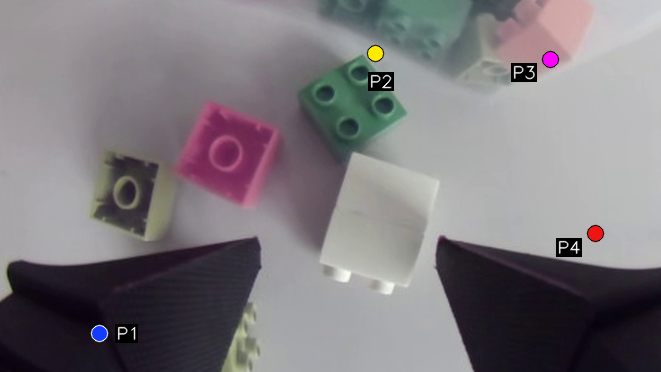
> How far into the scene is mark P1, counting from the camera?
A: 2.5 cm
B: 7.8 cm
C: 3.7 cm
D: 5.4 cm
C
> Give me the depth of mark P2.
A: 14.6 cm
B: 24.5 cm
A
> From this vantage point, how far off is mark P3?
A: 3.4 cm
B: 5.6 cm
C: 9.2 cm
C
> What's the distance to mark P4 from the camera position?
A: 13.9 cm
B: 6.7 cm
A
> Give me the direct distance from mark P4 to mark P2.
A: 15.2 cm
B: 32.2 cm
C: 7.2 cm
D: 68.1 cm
A
